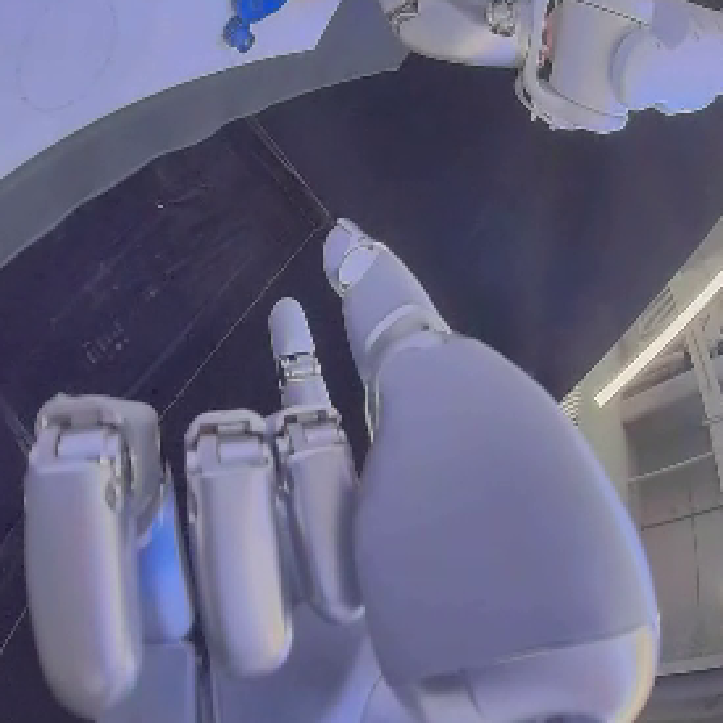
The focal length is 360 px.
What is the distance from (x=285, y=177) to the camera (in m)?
0.951

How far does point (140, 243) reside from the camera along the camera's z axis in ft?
2.271

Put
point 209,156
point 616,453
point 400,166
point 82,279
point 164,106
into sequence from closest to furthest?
point 164,106 < point 82,279 < point 209,156 < point 400,166 < point 616,453

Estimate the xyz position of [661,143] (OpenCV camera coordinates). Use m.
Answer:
(0.962, -0.589, 0.816)

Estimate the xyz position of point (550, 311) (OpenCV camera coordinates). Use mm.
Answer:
(671, -147, 1147)

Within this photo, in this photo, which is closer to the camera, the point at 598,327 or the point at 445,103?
the point at 445,103

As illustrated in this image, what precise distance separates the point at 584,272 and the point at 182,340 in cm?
123.1

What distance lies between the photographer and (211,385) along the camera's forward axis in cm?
77.5

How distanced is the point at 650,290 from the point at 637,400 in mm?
1713

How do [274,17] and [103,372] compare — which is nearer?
[274,17]

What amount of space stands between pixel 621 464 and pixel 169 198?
3.016m

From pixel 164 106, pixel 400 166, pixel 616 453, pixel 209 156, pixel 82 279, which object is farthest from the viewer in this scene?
pixel 616 453

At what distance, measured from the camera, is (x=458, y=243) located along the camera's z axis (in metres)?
1.075

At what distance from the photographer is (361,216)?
1.053 meters

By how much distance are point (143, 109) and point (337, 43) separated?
304mm

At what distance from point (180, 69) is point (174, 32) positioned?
0.125 feet

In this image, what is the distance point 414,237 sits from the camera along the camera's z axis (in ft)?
3.541

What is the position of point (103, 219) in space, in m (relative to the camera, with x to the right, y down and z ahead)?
(-0.563, -0.248, 0.640)

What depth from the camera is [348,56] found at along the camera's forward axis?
0.486 metres

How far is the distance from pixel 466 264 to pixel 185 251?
2.709 ft

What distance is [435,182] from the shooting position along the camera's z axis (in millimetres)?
996

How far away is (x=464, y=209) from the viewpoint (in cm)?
102.5

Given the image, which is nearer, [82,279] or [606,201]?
[82,279]
